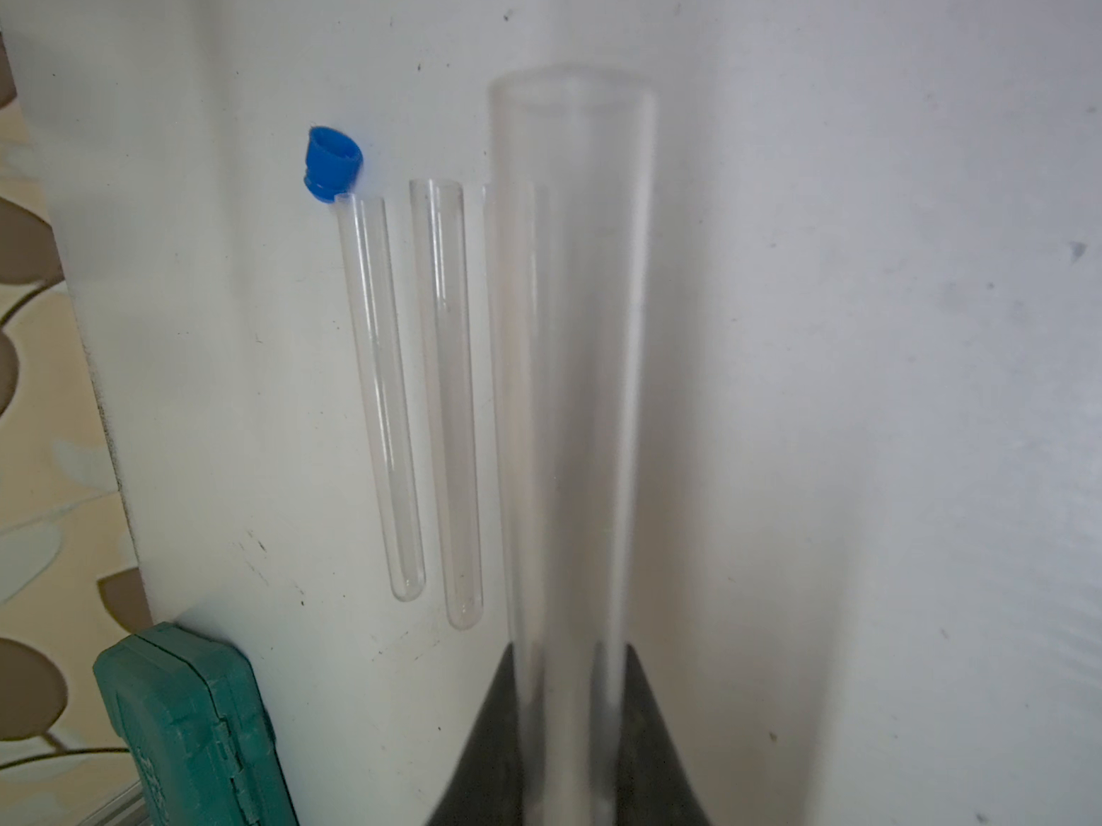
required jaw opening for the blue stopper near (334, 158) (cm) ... 1.8
